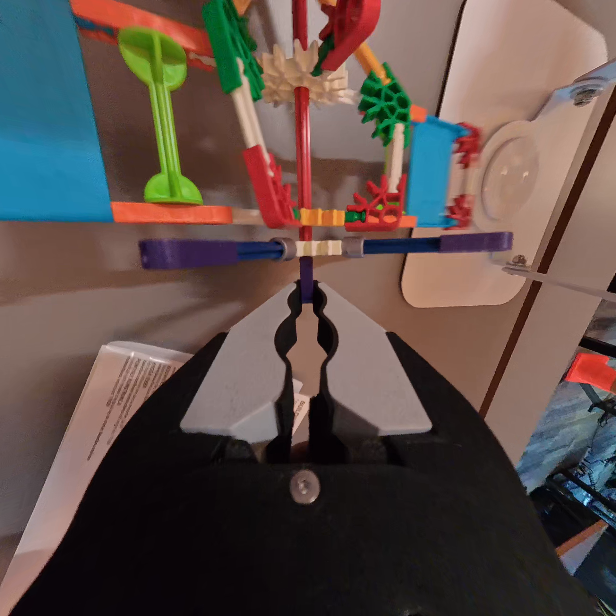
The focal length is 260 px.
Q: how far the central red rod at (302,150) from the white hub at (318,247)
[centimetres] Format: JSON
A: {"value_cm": 4.3}
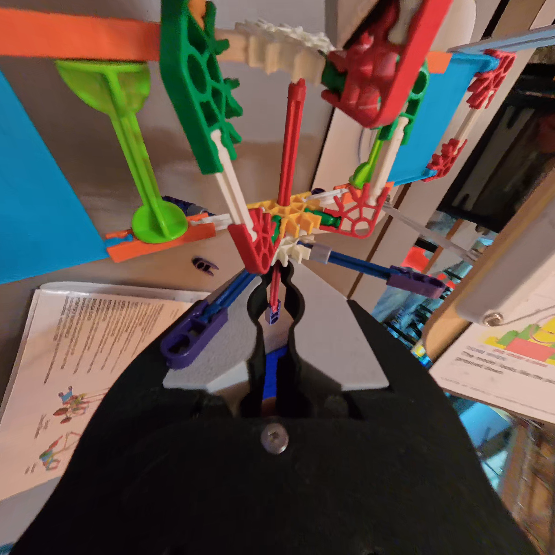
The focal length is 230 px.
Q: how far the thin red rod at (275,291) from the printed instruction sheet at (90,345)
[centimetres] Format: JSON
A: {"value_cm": 14.4}
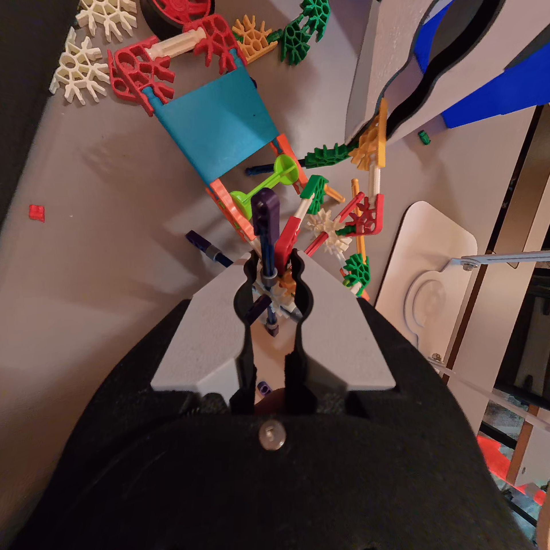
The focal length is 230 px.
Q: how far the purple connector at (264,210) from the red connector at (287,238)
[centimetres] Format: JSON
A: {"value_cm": 3.7}
